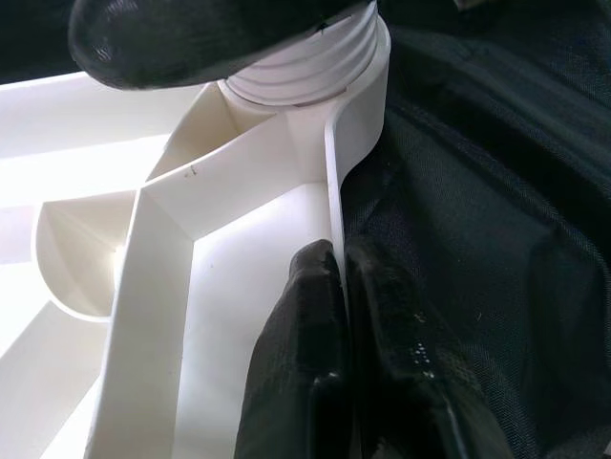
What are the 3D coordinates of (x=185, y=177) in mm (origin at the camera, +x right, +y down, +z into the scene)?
(-39, -17, 123)

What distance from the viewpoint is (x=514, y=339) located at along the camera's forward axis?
107 mm

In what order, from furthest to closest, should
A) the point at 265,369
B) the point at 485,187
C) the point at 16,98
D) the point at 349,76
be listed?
the point at 16,98 → the point at 485,187 → the point at 349,76 → the point at 265,369

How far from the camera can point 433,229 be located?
12.4cm

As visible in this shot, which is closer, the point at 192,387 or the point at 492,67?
the point at 192,387

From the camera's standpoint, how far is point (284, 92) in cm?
10.1

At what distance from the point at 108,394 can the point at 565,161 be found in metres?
0.149

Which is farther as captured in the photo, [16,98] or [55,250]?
[16,98]

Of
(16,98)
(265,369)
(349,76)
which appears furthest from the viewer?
(16,98)

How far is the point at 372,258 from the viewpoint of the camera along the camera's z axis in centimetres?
7.6

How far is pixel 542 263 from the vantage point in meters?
0.114

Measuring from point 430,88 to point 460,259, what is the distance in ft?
0.236

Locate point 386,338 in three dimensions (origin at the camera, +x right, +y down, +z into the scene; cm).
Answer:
(1.2, 1.7, 5.8)

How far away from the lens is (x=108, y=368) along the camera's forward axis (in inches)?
3.59

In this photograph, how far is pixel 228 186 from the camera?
13.2 centimetres

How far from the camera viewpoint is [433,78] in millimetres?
151

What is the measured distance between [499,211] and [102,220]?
13.6cm

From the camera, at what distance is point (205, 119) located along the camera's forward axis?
0.449 feet

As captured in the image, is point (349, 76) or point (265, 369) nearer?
point (265, 369)

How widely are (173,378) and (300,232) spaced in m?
0.062

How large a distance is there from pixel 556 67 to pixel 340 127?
0.320 ft

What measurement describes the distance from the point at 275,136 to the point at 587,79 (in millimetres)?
115

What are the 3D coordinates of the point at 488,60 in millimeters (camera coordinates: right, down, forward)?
(71, -67, 150)
